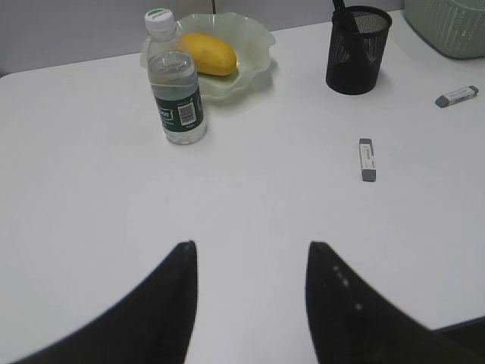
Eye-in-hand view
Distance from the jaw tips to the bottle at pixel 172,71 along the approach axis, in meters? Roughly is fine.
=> 0.33 meters
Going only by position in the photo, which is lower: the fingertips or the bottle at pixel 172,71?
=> the fingertips
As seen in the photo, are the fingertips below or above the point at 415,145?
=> below
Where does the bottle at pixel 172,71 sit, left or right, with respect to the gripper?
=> left
